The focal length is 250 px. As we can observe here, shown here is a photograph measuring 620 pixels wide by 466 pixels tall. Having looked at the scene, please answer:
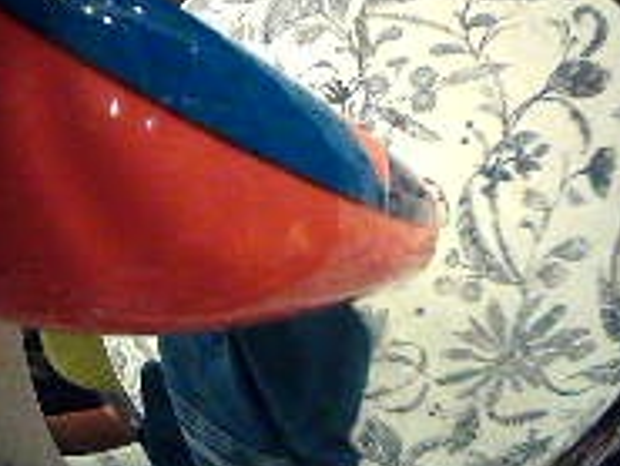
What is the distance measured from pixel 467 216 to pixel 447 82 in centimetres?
10.6

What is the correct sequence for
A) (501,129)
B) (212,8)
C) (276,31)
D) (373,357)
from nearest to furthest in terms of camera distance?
(501,129) → (373,357) → (276,31) → (212,8)

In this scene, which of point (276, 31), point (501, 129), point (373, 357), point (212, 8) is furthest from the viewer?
point (212, 8)

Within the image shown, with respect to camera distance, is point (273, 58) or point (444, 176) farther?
point (273, 58)

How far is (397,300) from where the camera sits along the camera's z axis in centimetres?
19.8

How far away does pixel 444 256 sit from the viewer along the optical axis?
0.18 m

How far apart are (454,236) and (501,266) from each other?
0.04 metres

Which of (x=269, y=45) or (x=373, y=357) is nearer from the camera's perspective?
(x=373, y=357)

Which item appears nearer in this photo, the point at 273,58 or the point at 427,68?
the point at 427,68

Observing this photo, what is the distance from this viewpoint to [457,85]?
15.9 centimetres

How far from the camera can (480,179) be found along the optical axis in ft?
0.53

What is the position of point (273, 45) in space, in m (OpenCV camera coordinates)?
(-0.042, -0.214, 0.234)

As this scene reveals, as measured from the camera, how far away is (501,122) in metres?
0.15

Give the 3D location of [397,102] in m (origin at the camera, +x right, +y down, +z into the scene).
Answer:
(0.075, -0.102, 0.182)

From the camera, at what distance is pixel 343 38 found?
19.5 cm

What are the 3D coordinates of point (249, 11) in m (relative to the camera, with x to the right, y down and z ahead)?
(-0.084, -0.297, 0.249)

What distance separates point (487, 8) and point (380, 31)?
0.348 ft

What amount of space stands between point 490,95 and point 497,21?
7.3 cm

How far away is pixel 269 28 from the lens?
234mm

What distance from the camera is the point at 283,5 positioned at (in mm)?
223

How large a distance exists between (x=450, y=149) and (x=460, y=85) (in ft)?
0.17

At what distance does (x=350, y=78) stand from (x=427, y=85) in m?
0.07

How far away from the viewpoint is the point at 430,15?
15.5 cm
